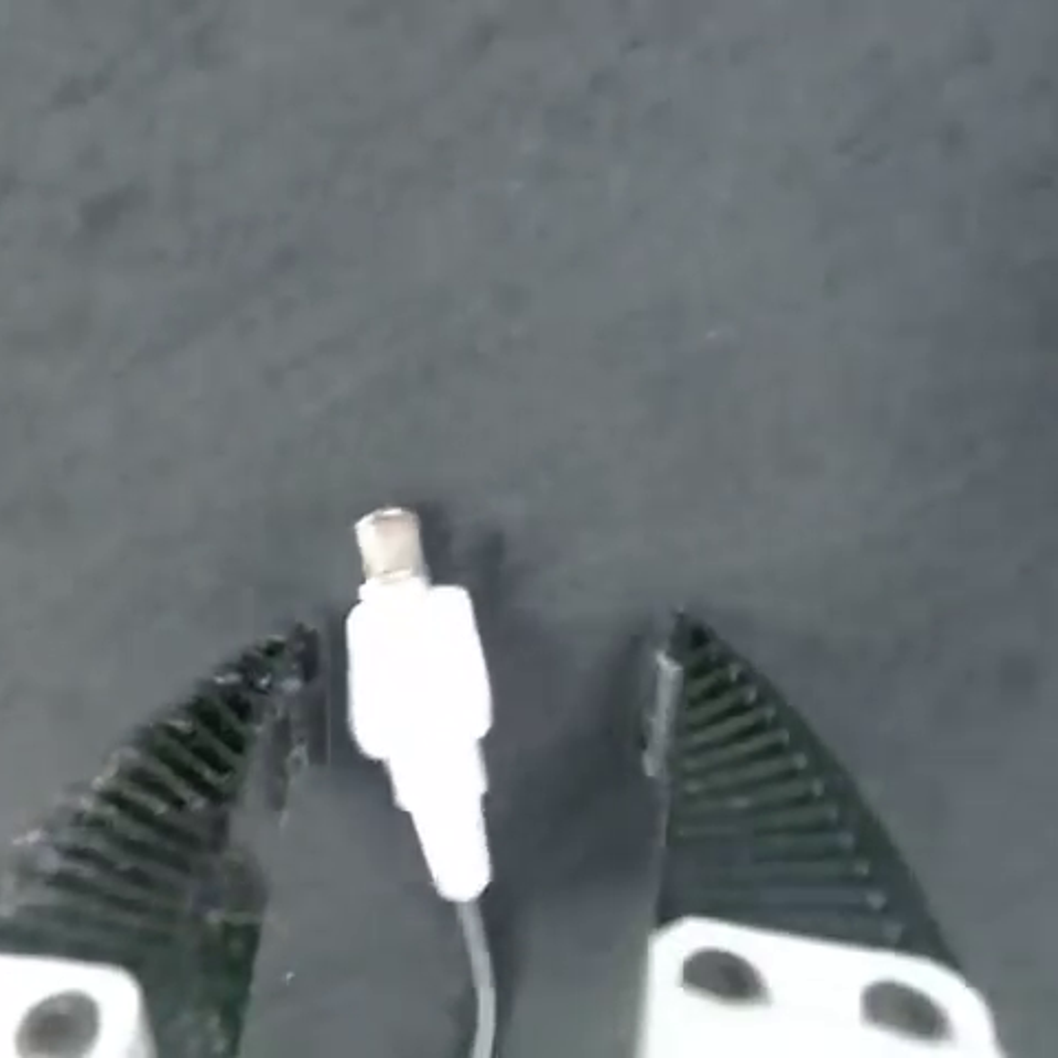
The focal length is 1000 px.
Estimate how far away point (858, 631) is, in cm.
12.9
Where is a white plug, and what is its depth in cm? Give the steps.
Position in the image: (417, 677)
Endpoints: (352, 709), (491, 703)
Span in pixels = √((491 - 352)² + (709 - 703)²) = 139 px
True span ≈ 1.6 cm
Depth = focal length × true span / span in pixels = 1000 × 1.6 / 139 = 11.5 cm
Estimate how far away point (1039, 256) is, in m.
0.110
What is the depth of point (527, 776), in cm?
13.7
